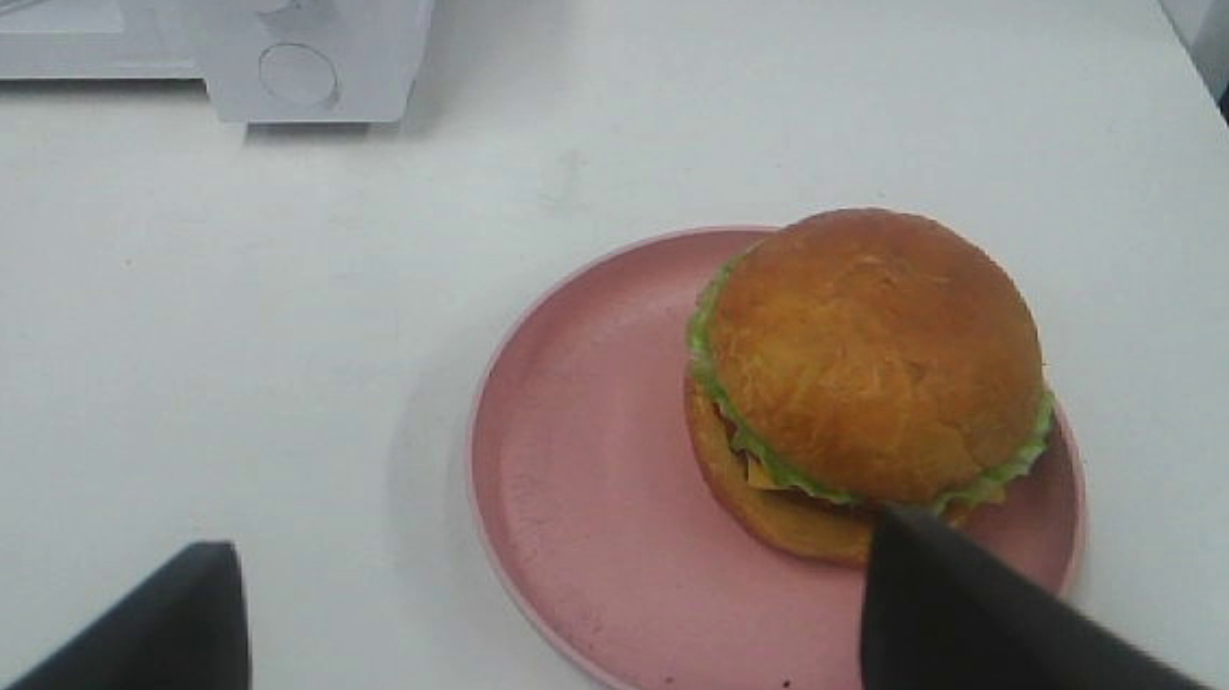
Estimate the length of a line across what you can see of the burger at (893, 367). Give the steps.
Actual size ≈ 11.9 cm
Edges: (695, 448), (1030, 313)
Size in the image = sqrt((1030 - 695)^2 + (448 - 313)^2) = 361 px
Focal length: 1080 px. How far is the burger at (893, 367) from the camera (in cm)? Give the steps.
Depth = focal length * actual size / size in the image = 1080 * 11.9 / 361 = 35.6 cm
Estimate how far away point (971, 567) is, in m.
0.10
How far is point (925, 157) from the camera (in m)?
0.52
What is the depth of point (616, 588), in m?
0.38
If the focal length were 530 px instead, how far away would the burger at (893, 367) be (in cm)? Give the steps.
Depth = focal length * actual size / size in the image = 530 * 11.9 / 361 = 17.5 cm
